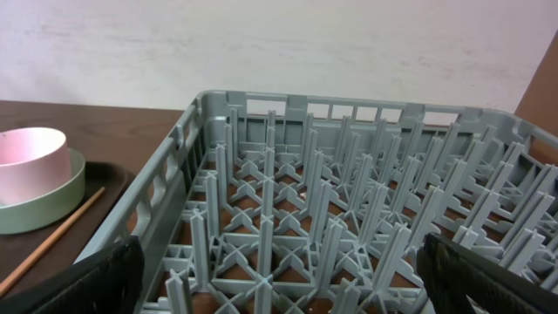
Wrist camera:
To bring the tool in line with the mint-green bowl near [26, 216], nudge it left.
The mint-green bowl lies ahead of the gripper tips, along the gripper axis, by one hundred fifty-four millimetres.
